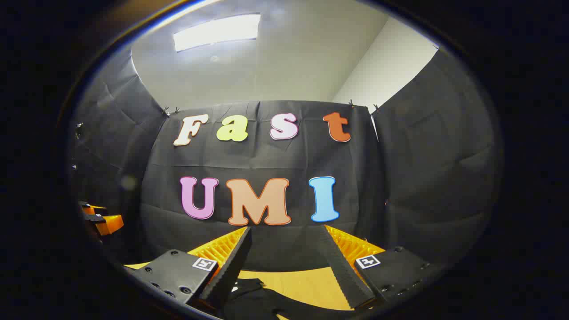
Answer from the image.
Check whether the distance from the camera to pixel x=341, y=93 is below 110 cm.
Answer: No
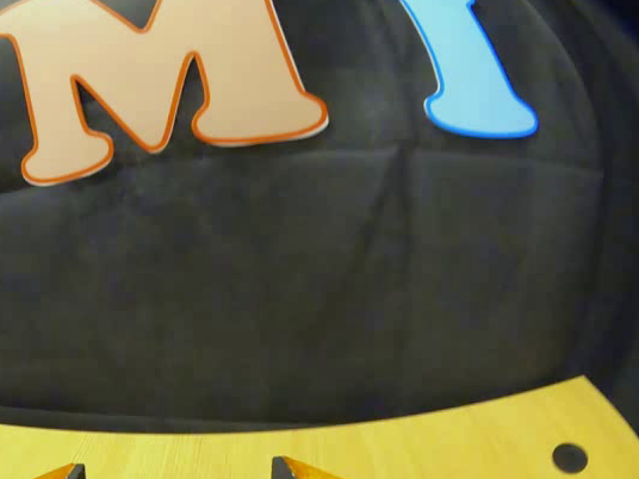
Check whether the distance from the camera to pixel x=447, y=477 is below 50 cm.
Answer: Yes
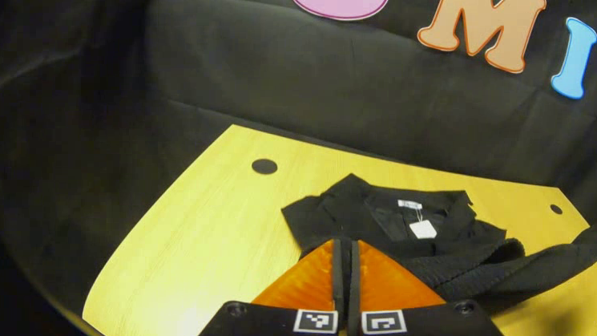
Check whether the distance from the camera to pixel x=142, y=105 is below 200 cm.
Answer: Yes
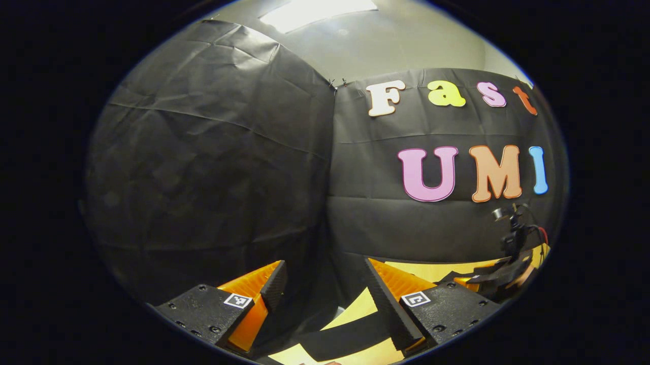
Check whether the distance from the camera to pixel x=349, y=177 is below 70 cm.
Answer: No
